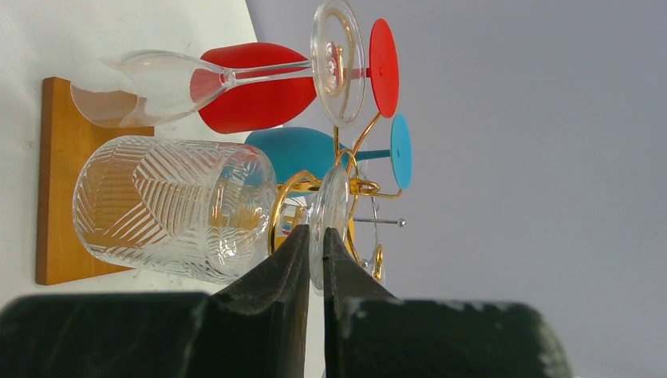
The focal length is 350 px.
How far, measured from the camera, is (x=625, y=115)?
549mm

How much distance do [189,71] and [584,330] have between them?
39.37 inches

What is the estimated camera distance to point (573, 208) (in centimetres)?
66.2

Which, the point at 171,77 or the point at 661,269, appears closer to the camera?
the point at 171,77

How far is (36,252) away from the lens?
345 millimetres

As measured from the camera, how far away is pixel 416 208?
2.610ft

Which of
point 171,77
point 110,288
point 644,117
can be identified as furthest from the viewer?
point 644,117

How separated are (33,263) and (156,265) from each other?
0.289 meters

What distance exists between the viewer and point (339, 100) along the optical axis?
19.0 cm

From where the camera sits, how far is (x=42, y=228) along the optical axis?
342 millimetres

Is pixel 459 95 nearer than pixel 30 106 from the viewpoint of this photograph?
No

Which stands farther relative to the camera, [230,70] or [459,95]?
[459,95]

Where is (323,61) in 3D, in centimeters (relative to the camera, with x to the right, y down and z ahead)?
(-0.5, -6.5, 17.6)

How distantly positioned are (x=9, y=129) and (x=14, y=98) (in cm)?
3.1

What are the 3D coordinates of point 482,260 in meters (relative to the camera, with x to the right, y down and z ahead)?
(0.350, 0.169, 0.810)

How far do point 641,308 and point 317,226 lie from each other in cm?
91.6

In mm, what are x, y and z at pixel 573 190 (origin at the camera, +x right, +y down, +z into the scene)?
(449, 3, 644)

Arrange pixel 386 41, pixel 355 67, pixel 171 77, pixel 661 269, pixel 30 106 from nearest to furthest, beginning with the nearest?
pixel 355 67
pixel 171 77
pixel 386 41
pixel 30 106
pixel 661 269

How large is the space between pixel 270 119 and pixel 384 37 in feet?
0.387

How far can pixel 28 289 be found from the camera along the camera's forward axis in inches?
13.41

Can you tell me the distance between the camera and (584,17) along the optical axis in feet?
1.647

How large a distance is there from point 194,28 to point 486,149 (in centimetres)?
55.4

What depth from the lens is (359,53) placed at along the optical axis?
21.0 centimetres
